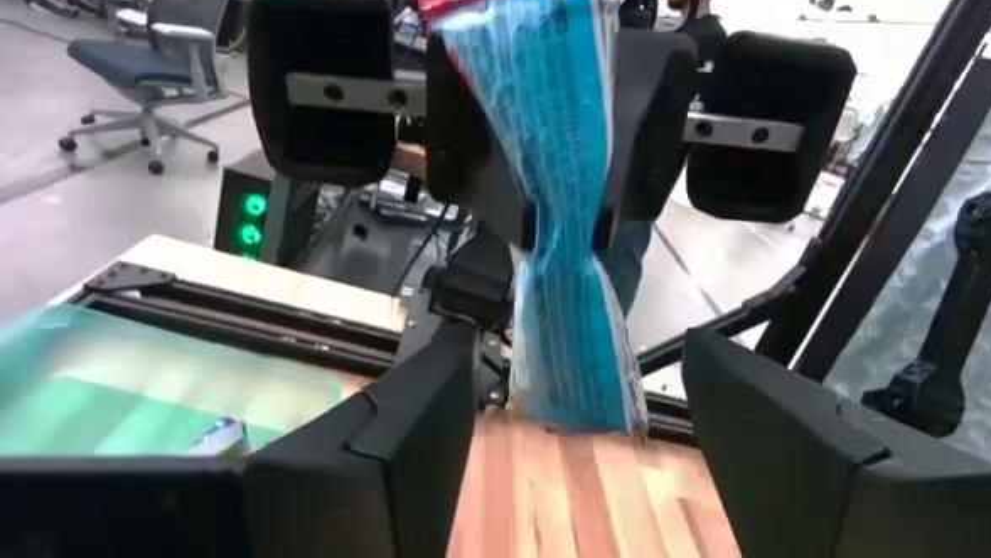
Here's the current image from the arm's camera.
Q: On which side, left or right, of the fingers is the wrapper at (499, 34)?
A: Looks like left.
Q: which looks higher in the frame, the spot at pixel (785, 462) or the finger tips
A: The finger tips are higher in the frame.
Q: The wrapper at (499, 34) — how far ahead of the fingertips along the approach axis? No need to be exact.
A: Roughly 11 millimeters ahead of the tips.
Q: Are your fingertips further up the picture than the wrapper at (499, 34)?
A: No.
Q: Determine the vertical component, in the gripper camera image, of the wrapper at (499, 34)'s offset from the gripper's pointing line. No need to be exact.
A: Move 60 millimeters up.
